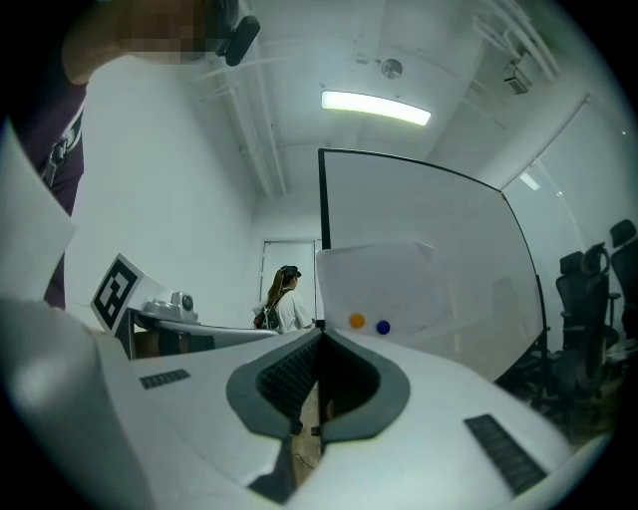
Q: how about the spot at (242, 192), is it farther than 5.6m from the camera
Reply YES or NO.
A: NO.
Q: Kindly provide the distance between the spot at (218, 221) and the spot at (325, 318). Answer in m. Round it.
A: ~2.1m
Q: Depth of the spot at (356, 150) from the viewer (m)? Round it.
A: The spot at (356, 150) sits about 0.5m away.
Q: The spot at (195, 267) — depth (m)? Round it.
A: Close to 1.3m.
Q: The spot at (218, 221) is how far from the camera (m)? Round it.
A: 1.8m from the camera.
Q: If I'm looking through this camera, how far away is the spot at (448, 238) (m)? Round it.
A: The depth is 0.4m.
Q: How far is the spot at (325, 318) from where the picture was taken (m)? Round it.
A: Close to 0.3m.
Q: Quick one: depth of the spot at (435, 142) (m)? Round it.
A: Approximately 2.0m.
